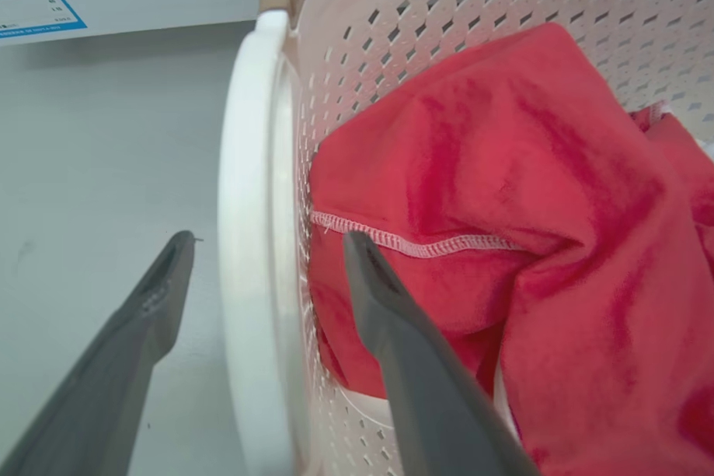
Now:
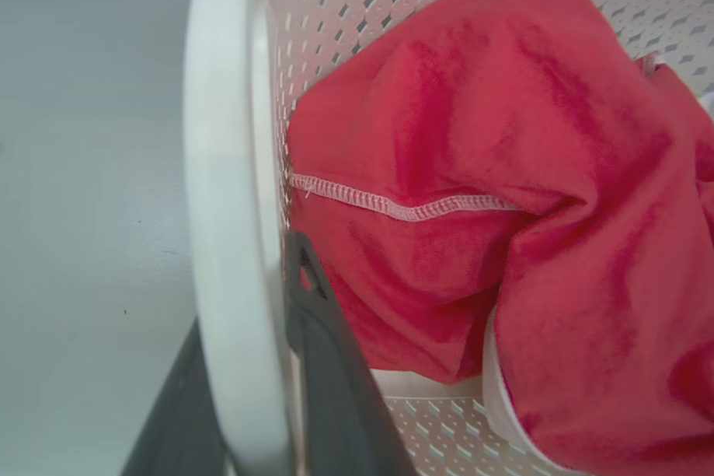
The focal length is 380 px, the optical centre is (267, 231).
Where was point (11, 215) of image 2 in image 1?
[62, 297]
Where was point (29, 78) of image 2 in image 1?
[91, 168]
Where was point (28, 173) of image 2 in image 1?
[83, 255]
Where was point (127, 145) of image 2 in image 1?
[179, 227]
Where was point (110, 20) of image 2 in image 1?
[168, 117]
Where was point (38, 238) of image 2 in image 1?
[87, 320]
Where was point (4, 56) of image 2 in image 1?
[71, 149]
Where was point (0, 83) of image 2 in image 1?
[65, 173]
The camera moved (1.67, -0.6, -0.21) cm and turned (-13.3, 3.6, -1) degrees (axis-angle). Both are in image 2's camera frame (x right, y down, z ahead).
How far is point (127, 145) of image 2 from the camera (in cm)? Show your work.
Match in image 1: (179, 227)
Lens distortion: small
Without the rotation = (179, 227) rotated by (13.3, -3.6, 1) degrees = (151, 134)
Parallax in x = 151 - 127 = 24 px
Pixels from centre = 151 - 267 = -116 px
Depth = (focal length * move right - pixels from centre * move ahead) / parallax = (380 * 1.67 - (-116) * (-0.21)) / 24 = (634.6 - 24.36) / 24 = 610.24 / 24 = 25.4 cm
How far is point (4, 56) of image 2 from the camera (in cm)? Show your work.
Match in image 1: (71, 149)
Lens distortion: too large to triangulate
Depth ≈ 23.9 cm
